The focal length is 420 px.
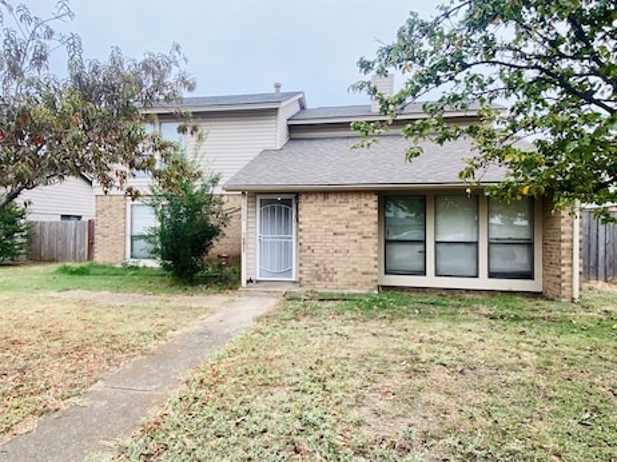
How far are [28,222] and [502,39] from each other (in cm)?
1760

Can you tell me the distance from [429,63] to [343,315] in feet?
14.1

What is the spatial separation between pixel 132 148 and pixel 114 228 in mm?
9440

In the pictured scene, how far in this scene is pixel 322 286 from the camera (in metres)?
9.81

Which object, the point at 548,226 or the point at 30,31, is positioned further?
the point at 548,226

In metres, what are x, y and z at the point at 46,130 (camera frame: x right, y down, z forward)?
(-2.90, -1.11, 4.53)

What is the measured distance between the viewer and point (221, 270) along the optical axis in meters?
11.8

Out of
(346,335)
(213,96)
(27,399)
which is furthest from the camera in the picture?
(213,96)

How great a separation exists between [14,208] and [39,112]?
13.3 metres

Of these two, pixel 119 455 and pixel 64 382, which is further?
pixel 64 382

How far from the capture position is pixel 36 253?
17.2m

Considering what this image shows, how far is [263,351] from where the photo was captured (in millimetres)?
5399

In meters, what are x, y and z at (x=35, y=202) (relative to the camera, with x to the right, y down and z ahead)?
(-11.95, -1.26, 17.97)

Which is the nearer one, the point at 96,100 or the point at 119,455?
the point at 119,455

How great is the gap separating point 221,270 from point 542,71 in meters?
9.10

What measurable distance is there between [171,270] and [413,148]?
697 centimetres

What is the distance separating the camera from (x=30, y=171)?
4417mm

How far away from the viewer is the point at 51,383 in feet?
14.2

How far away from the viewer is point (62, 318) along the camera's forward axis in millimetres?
7200

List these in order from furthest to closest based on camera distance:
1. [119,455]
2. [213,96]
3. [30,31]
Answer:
1. [213,96]
2. [30,31]
3. [119,455]

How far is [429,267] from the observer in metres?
10.0

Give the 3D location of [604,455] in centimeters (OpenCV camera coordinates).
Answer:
(208, 159, 307)

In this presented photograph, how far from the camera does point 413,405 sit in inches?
152
